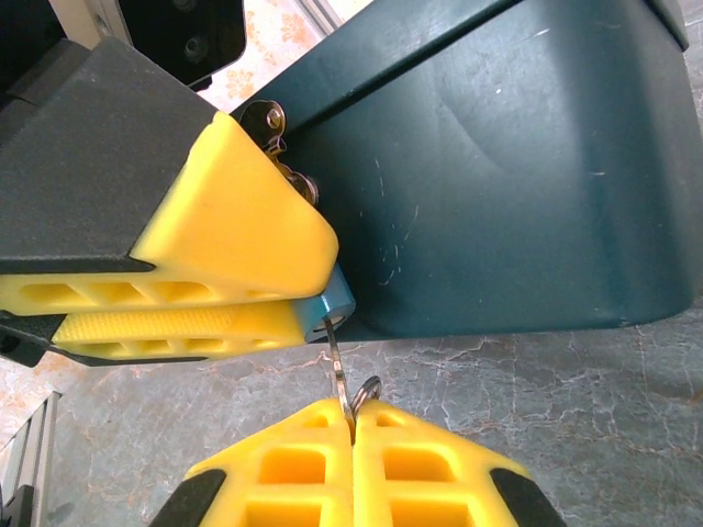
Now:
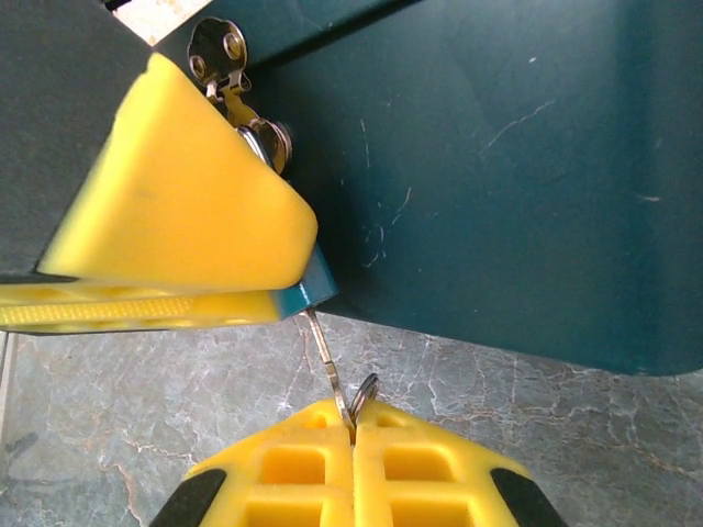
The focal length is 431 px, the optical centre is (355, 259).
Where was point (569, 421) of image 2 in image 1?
[561, 422]
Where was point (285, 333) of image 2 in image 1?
[313, 377]
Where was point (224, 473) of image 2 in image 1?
on the gripper
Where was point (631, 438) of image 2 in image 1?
[611, 430]
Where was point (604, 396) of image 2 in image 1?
[588, 398]
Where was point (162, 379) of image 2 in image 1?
[200, 431]
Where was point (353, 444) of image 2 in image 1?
moved
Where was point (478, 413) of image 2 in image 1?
[485, 425]
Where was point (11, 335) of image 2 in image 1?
[49, 407]
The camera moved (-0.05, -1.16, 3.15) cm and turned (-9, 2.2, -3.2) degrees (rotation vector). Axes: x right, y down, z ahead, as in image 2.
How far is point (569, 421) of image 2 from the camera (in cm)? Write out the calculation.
In image 1: (561, 422)
Lens distortion: small
Corrected for the turn = (561, 422) rotated by (9, -2.2, 3.2) degrees = (525, 356)
Parallax in y = 356 - 421 = -65 px
Pixels from centre = 356 - 259 = 97 px
Depth = (focal length · move down - pixels from centre · move ahead) / parallax = (431 · (-1.16) - 97 · 3.15) / (-65) = (-499.96 - 305.55) / (-65) = -805.51 / (-65) = 12.4 cm
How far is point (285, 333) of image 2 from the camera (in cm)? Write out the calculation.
In image 1: (313, 377)
Lens distortion: small
Corrected for the turn = (313, 377) rotated by (9, -2.2, 3.2) degrees = (293, 304)
Parallax in y = 304 - 333 = -29 px
Pixels from centre = 304 - 259 = 45 px
Depth = (focal length · move down - pixels from centre · move ahead) / parallax = (431 · (-1.16) - 45 · 3.15) / (-29) = (-499.96 - 141.75) / (-29) = -641.71 / (-29) = 22.1 cm
